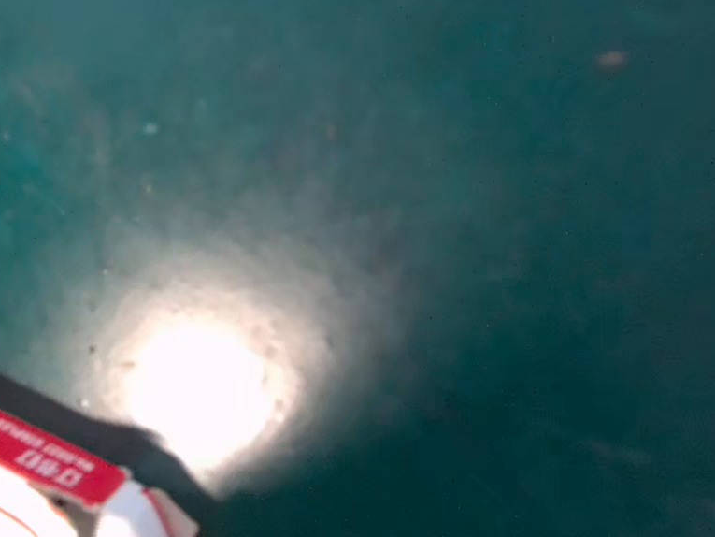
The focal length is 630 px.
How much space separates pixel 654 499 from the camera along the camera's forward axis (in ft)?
0.262

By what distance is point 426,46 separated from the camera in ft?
0.238

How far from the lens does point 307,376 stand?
8.4 centimetres

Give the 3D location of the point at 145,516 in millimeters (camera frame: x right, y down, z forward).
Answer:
(-30, 34, 87)

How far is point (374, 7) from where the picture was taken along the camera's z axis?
72 millimetres

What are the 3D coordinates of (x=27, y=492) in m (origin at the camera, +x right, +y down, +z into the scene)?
(-0.048, 0.031, 0.084)

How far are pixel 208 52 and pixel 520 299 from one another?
4.4 cm

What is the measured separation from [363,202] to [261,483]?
40 millimetres

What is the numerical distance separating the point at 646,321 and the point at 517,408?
0.015m

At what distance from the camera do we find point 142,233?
0.083 meters

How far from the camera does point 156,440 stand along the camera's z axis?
9.1 centimetres

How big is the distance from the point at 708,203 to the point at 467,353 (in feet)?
0.083

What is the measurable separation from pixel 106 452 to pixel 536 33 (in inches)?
3.04

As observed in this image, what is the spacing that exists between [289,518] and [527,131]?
5.5 cm

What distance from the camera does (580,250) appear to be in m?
0.075

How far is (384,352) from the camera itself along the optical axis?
0.081 metres

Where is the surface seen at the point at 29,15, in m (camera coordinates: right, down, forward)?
(-0.045, -0.033, 0.079)

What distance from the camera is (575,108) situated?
0.072 m
